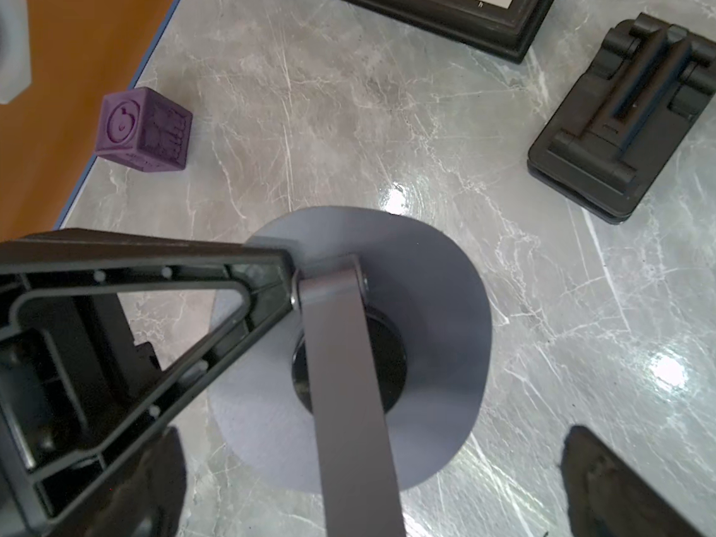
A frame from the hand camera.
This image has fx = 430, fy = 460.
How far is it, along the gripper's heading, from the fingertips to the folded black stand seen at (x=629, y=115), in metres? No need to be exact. approx. 0.18 m
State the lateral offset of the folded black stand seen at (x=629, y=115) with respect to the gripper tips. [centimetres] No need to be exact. 15 cm right
